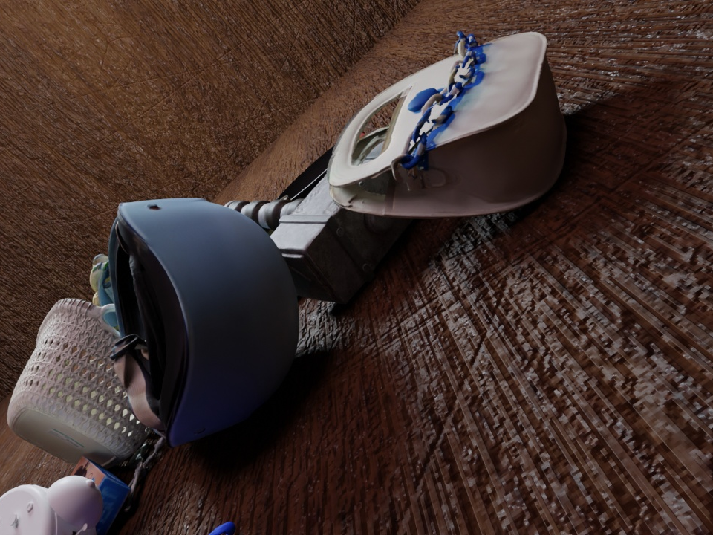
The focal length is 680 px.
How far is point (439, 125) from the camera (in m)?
0.533
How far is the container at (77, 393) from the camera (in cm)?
82.2
